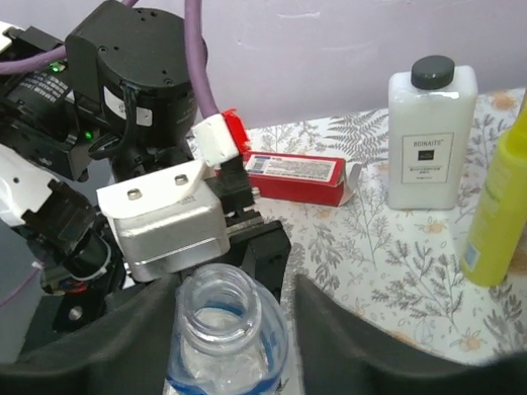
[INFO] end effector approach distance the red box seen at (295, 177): 30 cm
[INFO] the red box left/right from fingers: 7 cm to the right
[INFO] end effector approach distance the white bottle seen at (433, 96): 24 cm
